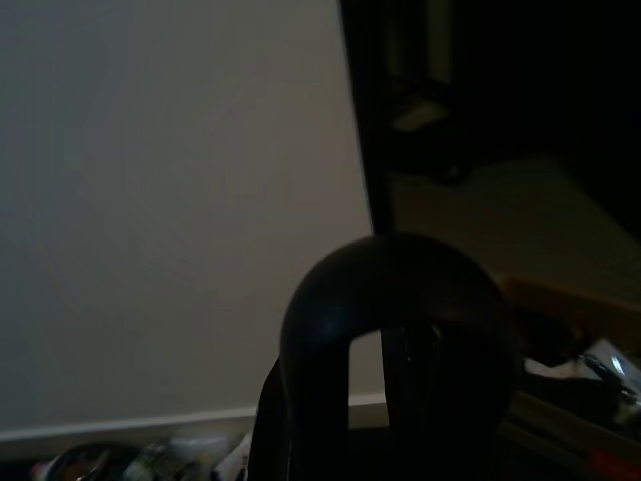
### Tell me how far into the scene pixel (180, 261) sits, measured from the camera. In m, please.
0.566 m

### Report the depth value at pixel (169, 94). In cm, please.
44.1 cm

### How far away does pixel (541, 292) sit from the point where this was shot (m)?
0.797 m

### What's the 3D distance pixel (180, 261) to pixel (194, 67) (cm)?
26.1 cm

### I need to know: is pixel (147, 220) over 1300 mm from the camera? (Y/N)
N

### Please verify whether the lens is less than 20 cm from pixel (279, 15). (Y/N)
N

